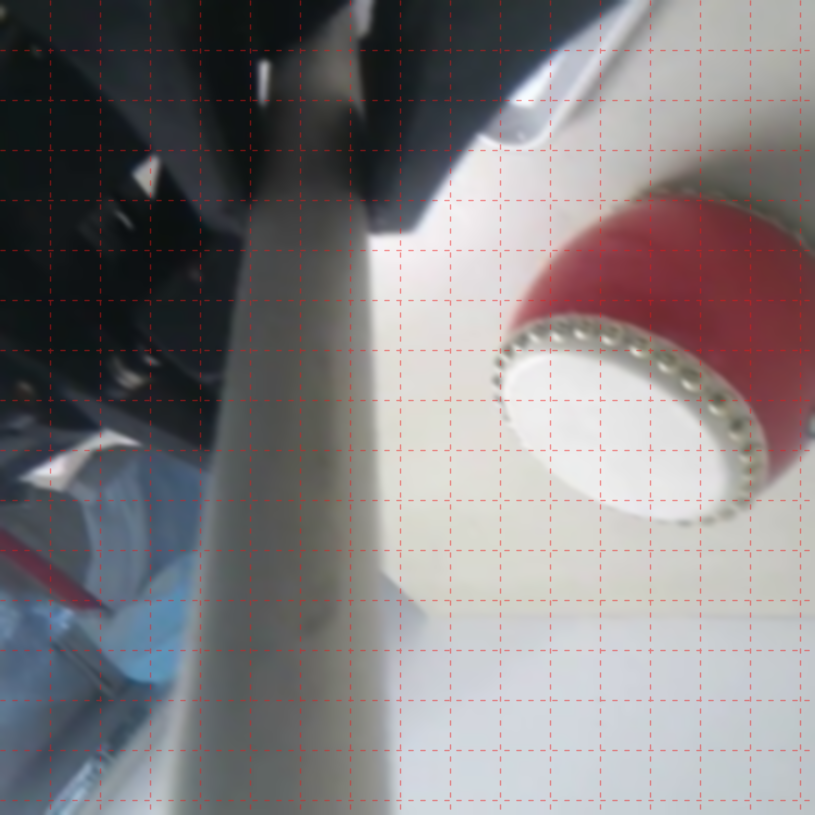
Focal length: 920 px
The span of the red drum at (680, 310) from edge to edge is 13.2 centimetres.
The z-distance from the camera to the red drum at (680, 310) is 36.2 centimetres.
